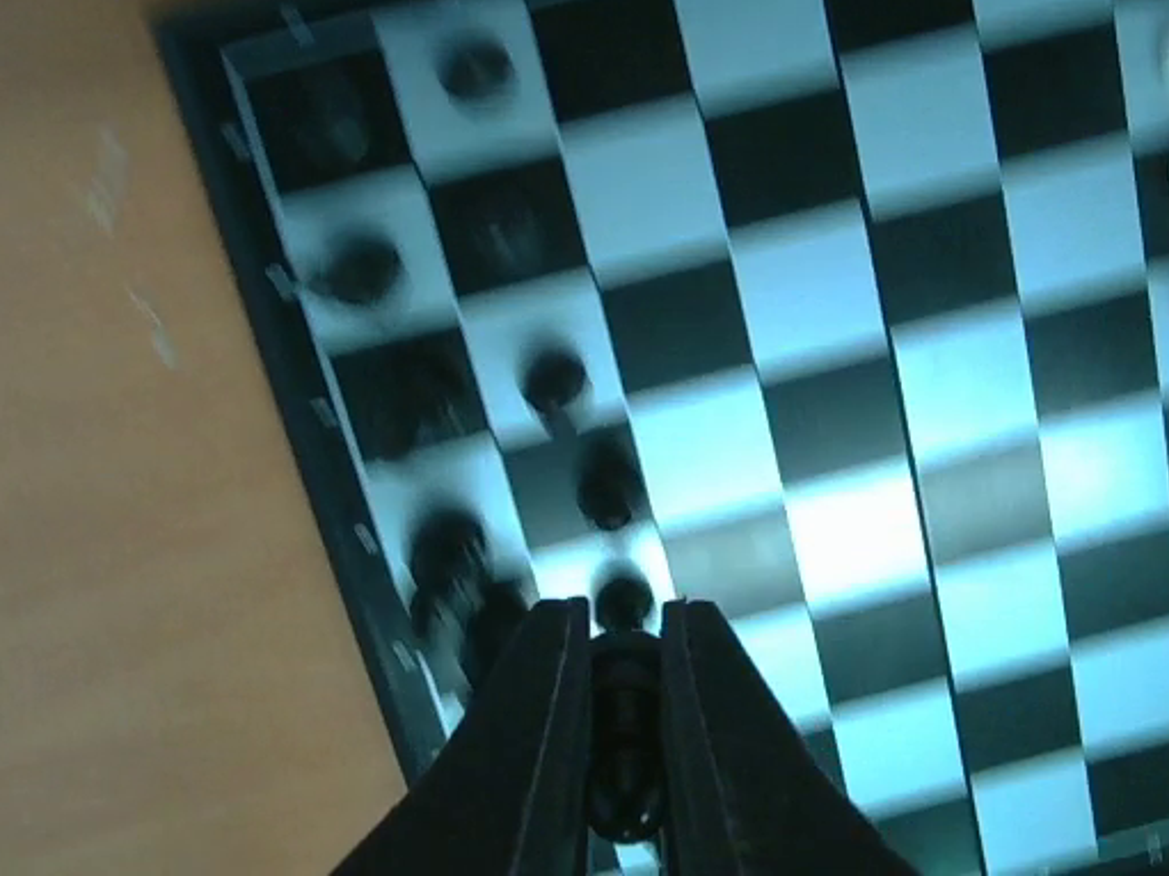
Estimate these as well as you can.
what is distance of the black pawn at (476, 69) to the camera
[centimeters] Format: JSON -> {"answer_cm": 19.1}
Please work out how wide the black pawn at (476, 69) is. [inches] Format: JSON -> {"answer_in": 0.6}
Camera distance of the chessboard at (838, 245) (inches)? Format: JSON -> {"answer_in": 8.0}
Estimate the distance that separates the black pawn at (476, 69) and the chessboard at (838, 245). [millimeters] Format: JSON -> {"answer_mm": 89}
